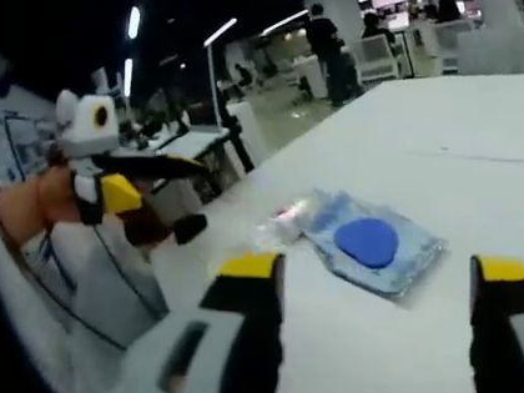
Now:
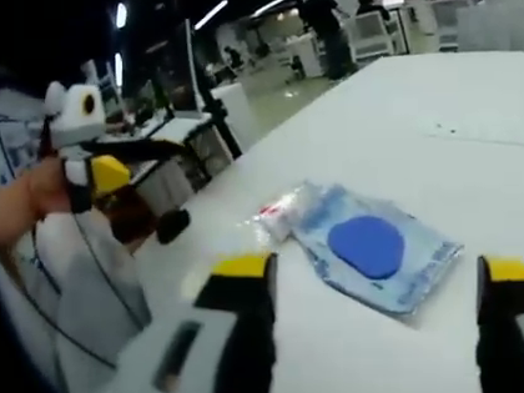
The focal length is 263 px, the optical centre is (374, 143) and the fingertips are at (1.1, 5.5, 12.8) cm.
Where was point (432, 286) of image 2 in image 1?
[419, 271]
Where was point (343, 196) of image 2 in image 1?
[348, 202]
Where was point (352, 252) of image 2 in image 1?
[354, 247]
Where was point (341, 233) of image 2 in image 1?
[345, 232]
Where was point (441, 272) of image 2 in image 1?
[427, 261]
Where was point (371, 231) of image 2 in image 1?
[371, 230]
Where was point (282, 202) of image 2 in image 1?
[295, 206]
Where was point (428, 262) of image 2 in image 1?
[417, 253]
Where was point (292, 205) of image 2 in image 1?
[304, 209]
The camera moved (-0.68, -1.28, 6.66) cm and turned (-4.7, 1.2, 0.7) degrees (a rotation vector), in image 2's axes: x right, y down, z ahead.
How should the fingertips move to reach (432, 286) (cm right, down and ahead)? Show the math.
Same point in image 1: (419, 271)
Lens distortion: noticeable, but triangulation still works here
Corrected for the turn = (419, 271) rotated by (4.7, -1.2, -0.7) degrees = (413, 244)
Shift in y = 244 − 286 = -42 px
Pixels from centre = 244 − 143 = 101 px
Depth = (focal length × move down − pixels from centre × move ahead) ÷ shift = (263 × (-1.28) − 101 × 6.66) ÷ (-42) = (-336.64 − 672.66) ÷ (-42) = -1009.3 ÷ (-42) = 24.0 cm
Right of the camera ≈ 6.1 cm
Down from the camera ≈ 14.9 cm
From the fingertips = (right, down, depth) − fingertips = (6.1, 14.9, 24.0) − (1.1, 5.5, 12.8) = (5.0, 9.4, 11.2) cm
Would the fingertips close on that exact spot? no
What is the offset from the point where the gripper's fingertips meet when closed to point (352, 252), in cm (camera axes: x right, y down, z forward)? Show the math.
Same point in image 1: (354, 247)
Lens distortion: small
Corrected for the turn = (354, 247) rotated by (4.7, -1.2, -0.7) degrees = (350, 223)
Shift in y = 223 − 252 = -29 px
Pixels from centre = 223 − 143 = 80 px
Depth = (focal length × move down − pixels from centre × move ahead) ÷ shift = (263 × (-1.28) − 80 × 6.66) ÷ (-29) = (-336.64 − 532.8) ÷ (-29) = -869.44 ÷ (-29) = 30.0 cm
Right of the camera ≈ -2.6 cm
Down from the camera ≈ 13.3 cm
From the fingertips = (right, down, depth) − fingertips = (-2.6, 13.3, 30.0) − (1.1, 5.5, 12.8) = (-3.7, 7.8, 17.2) cm
Would the fingertips close on that exact spot? no
